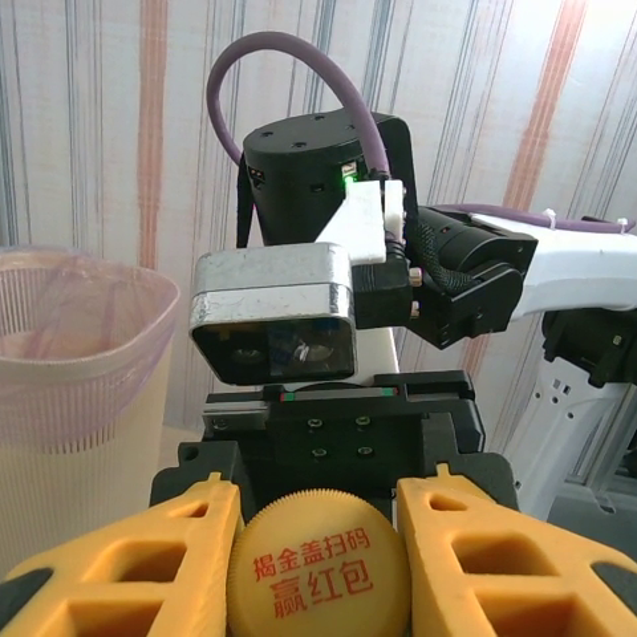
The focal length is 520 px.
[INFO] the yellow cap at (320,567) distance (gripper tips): 2.3 centimeters.
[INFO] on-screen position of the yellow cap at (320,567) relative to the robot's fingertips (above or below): Below.
